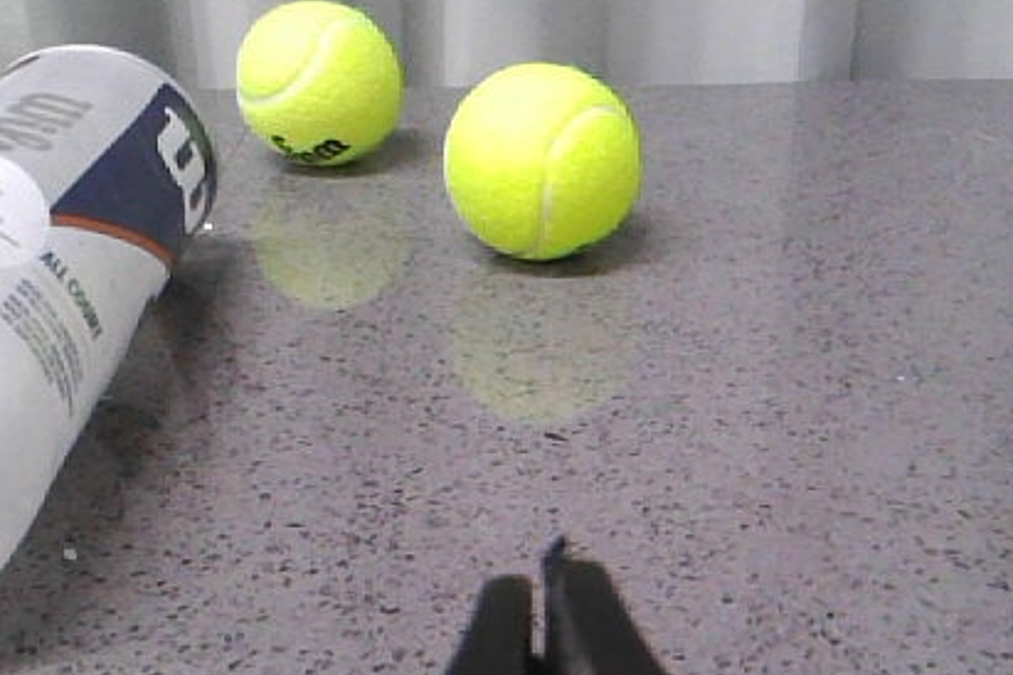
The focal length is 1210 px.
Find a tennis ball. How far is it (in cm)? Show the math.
Pixel: (541, 141)
Edge pixels: (472, 91), (612, 231)
Apparent span = sqrt((612 - 472)^2 + (231 - 91)^2) = 198 px
Physical span ≈ 6.7 cm
Distance from the camera = focal length * physical span / apparent span = 1210 * 6.7 / 198 = 40.9 cm
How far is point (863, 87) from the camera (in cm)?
66.2
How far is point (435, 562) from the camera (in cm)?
27.0
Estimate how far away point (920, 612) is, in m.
0.26
